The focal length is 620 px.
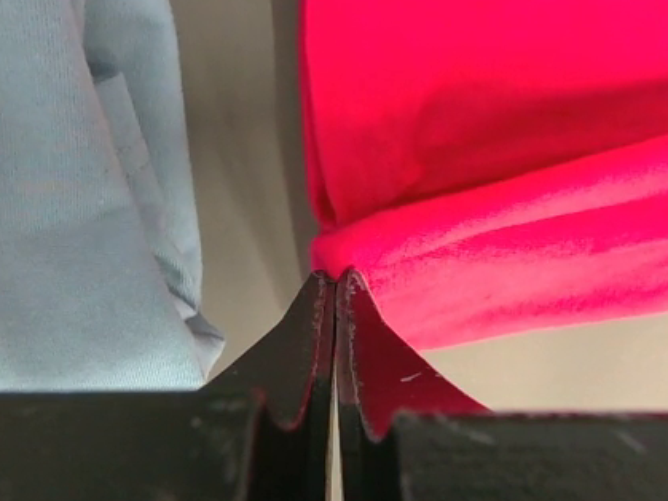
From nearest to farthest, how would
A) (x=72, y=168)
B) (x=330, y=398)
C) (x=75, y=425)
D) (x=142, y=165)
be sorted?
(x=75, y=425) → (x=330, y=398) → (x=72, y=168) → (x=142, y=165)

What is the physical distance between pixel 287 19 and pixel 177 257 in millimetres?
71

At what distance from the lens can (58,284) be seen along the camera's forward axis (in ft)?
0.440

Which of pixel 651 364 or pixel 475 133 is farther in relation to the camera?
pixel 651 364

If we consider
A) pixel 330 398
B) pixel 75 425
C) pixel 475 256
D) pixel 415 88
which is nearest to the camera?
pixel 75 425

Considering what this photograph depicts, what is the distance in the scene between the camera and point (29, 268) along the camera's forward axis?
13.0 cm

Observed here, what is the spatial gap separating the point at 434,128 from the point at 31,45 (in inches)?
4.62

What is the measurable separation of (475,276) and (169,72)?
120 mm

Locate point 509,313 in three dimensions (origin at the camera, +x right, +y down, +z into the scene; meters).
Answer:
(0.064, 0.023, 0.229)

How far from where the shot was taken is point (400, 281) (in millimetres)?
206

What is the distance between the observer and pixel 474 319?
8.98 inches

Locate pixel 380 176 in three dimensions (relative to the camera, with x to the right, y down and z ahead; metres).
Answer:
(0.014, -0.023, 0.190)

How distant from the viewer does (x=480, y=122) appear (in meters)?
0.191

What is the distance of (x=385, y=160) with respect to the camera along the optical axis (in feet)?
0.619

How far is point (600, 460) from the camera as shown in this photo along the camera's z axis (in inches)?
1.28

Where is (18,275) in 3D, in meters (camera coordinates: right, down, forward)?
(-0.066, 0.005, 0.129)

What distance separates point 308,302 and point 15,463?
0.291 ft

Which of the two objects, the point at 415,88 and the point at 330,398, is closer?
the point at 330,398

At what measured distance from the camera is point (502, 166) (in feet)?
0.645

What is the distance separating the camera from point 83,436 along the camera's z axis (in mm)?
34

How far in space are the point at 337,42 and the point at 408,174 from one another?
0.155ft

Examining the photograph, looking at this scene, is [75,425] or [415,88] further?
[415,88]

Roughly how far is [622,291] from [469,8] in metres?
0.125
